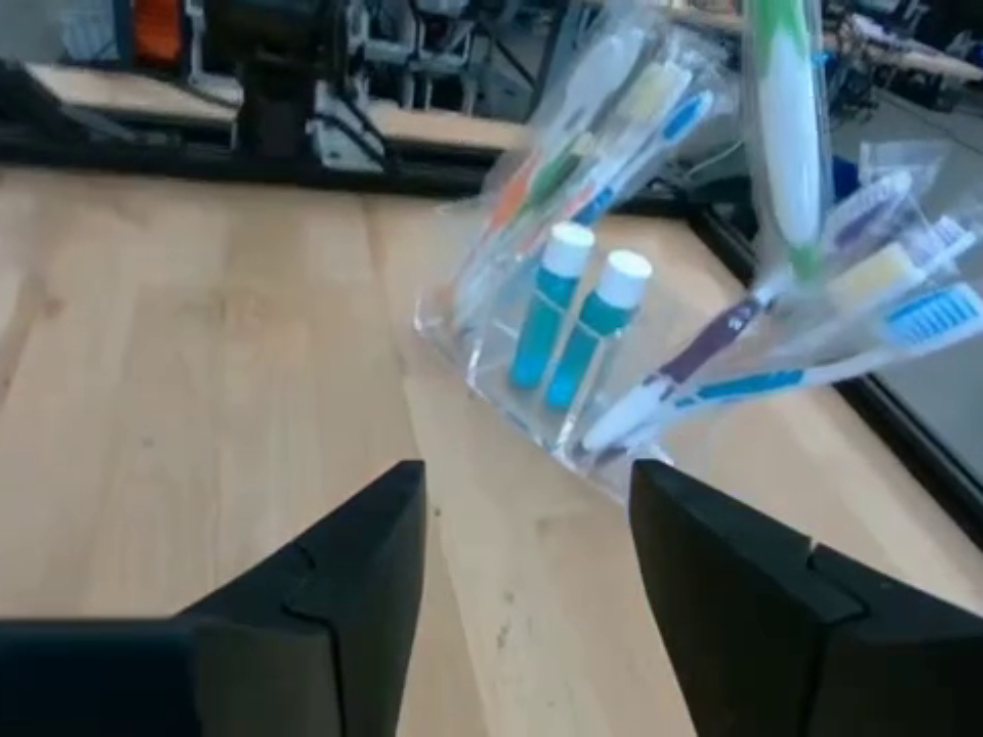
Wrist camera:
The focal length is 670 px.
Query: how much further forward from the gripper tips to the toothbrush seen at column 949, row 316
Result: 11.5 cm
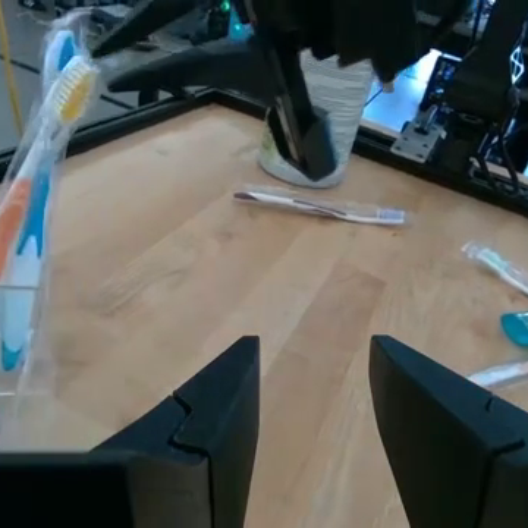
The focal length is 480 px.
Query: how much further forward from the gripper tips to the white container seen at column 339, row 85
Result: 42.6 cm
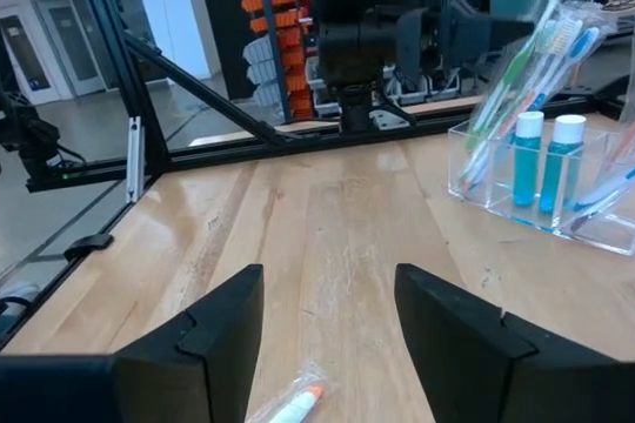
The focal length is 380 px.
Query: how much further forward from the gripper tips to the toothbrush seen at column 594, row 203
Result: 21.3 cm
